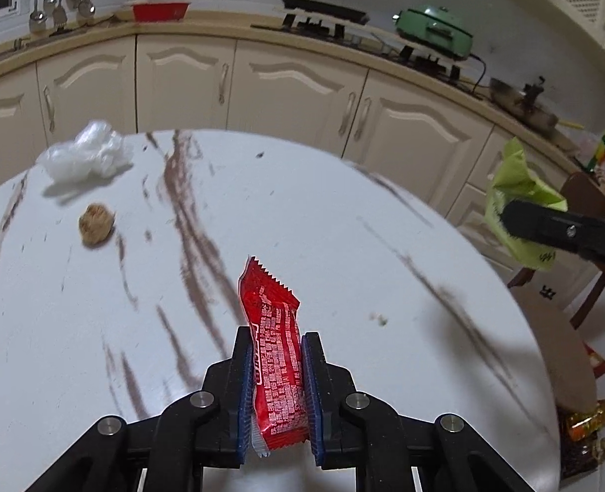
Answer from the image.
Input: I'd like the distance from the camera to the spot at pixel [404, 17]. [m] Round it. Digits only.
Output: 0.78
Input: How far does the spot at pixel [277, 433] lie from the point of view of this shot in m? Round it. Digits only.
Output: 0.09
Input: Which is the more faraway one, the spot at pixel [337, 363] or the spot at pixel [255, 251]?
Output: spot at pixel [255, 251]
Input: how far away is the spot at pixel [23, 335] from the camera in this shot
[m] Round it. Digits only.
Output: 0.14
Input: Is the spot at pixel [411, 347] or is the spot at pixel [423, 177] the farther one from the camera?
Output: spot at pixel [423, 177]
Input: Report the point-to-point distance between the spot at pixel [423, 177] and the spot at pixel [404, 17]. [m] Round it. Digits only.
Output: 0.54
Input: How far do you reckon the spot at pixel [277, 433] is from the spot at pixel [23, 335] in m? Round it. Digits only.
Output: 0.18
